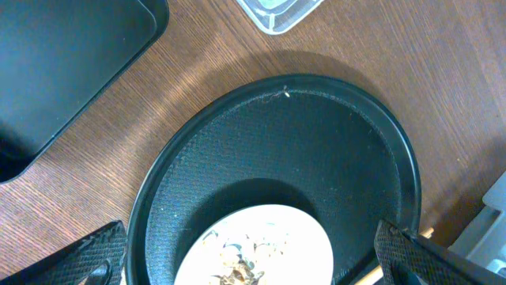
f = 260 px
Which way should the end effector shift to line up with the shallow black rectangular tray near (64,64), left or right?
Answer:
Left.
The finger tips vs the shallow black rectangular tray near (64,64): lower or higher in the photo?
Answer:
Lower.
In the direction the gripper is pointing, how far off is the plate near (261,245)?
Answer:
Around 137 millimetres.
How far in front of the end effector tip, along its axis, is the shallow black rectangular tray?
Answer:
Around 145 millimetres.
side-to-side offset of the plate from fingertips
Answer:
Right by 9 millimetres.
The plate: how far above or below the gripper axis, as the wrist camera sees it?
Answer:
Down by 159 millimetres.
